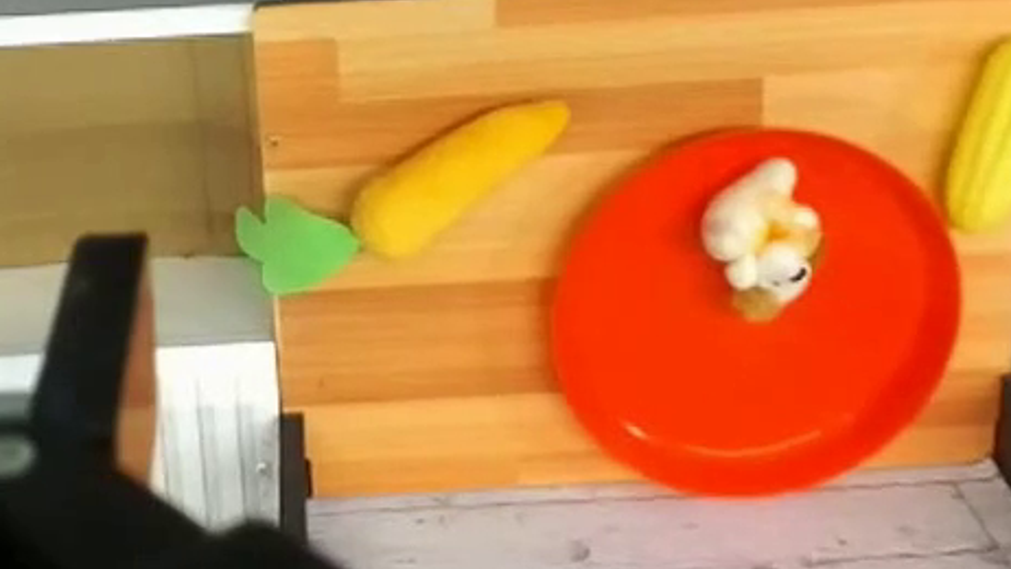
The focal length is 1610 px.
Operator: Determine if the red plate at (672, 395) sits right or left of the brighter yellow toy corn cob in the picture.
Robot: left
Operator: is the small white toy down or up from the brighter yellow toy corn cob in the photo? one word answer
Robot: down
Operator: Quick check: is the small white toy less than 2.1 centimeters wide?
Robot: no
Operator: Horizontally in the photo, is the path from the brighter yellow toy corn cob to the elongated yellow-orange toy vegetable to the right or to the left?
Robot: left
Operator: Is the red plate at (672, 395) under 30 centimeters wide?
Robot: yes
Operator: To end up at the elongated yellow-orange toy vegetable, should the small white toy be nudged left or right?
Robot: left
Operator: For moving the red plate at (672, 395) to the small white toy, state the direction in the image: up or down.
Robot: up
